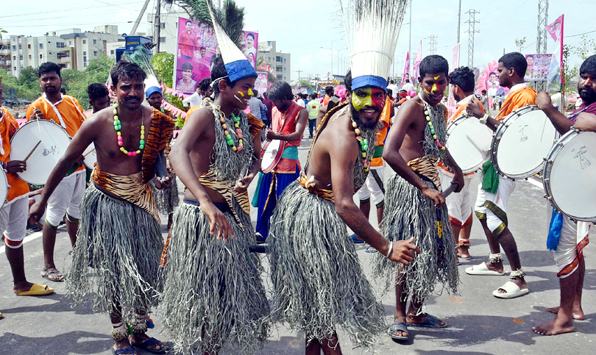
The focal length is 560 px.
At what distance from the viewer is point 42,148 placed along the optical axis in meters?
5.00

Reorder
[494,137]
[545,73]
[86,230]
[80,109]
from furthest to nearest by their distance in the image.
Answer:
[545,73] > [80,109] > [494,137] > [86,230]

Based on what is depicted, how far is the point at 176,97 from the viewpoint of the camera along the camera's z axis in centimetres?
1372

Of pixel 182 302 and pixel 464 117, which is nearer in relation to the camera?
pixel 182 302

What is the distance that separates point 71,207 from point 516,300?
4.29 metres

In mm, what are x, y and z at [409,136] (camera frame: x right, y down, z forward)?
(839, -310, 4208)

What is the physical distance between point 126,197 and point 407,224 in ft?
6.44

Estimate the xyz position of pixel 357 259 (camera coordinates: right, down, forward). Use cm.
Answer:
(33, 46, 311)

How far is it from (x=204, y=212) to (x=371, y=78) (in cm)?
114

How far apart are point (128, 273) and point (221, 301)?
803 mm

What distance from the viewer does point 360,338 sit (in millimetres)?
2968

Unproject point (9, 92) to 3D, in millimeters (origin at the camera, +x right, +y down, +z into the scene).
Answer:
(-30916, -9056, 58844)

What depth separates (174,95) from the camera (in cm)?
1399

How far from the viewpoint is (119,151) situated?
12.0 feet

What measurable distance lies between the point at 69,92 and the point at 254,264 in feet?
186

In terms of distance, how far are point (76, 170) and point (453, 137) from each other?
12.1 feet

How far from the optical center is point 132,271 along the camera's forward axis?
139 inches

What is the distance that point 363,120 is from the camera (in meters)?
3.00

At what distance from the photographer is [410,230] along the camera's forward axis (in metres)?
4.00

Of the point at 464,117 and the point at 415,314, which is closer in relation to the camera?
the point at 415,314

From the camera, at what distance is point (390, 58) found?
315cm

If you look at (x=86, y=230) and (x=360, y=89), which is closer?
(x=360, y=89)

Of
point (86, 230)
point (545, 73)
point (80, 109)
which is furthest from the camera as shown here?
point (545, 73)
